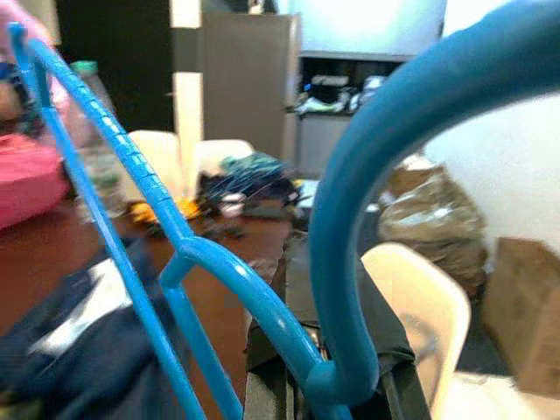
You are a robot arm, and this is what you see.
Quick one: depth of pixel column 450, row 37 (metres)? Close to 0.057 metres.
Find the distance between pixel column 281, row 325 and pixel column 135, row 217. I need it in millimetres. I'd say 698 millimetres.
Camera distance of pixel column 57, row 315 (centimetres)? About 34.4 centimetres.
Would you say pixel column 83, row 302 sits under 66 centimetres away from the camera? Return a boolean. true
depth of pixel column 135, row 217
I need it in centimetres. 69.8 centimetres or so.
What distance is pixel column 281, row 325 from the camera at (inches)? Its depth is about 2.4 inches.
